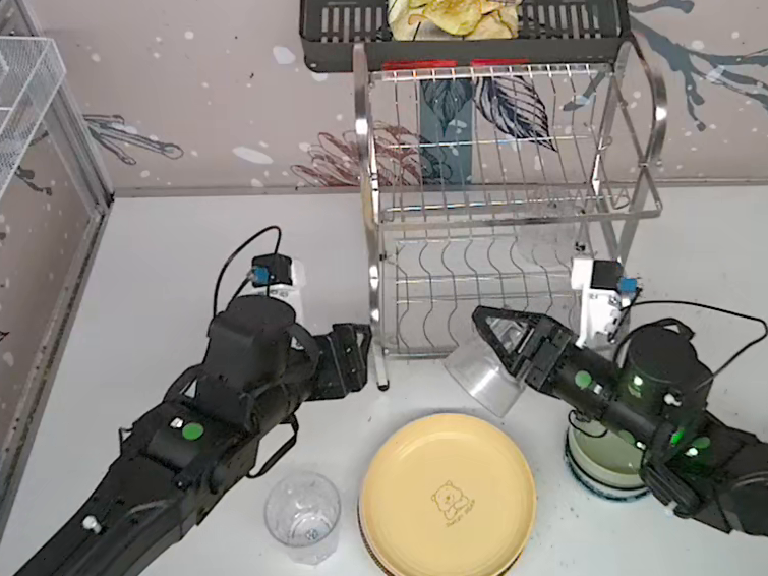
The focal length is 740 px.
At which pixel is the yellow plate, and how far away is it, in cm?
(447, 503), 86.2 cm
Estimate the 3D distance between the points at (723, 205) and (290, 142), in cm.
72.2
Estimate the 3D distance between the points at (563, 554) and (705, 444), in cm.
29.8
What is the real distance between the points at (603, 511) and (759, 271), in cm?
47.6
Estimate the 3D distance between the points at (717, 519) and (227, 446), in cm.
40.3
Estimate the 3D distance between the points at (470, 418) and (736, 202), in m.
0.63
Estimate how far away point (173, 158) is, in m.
1.24
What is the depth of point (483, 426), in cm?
88.9
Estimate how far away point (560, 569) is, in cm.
84.6
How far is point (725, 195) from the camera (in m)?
1.22
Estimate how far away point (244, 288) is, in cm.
68.6
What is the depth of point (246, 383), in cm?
58.9
